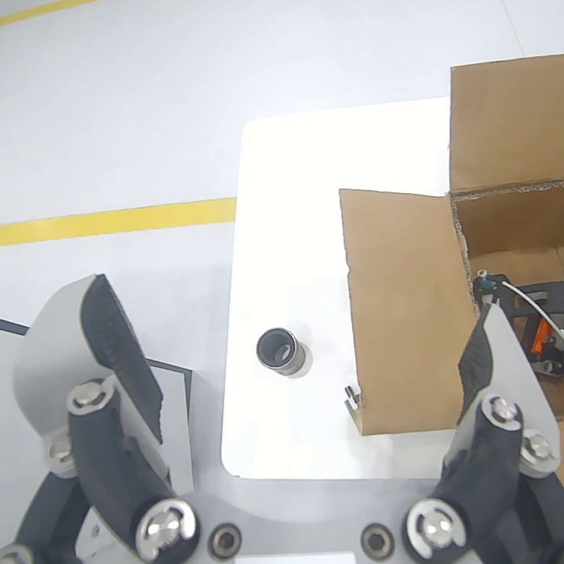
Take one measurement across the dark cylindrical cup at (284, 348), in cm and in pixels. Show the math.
Physical span ≈ 4.8 cm
Opposite edges: (267, 367), (295, 338)
Span in the image = √((295 - 267)² + (367 - 338)²) = 40 px
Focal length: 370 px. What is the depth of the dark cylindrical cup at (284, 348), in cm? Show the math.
Distance = focal length × physical span / span in the image = 370 × 4.8 / 40 = 44.4 cm
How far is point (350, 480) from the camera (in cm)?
45.7
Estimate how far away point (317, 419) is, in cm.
47.9
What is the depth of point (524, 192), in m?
0.392
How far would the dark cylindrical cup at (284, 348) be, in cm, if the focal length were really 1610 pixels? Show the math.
Distance = focal length × physical span / span in the image = 1610 × 4.8 / 40 = 193.2 cm
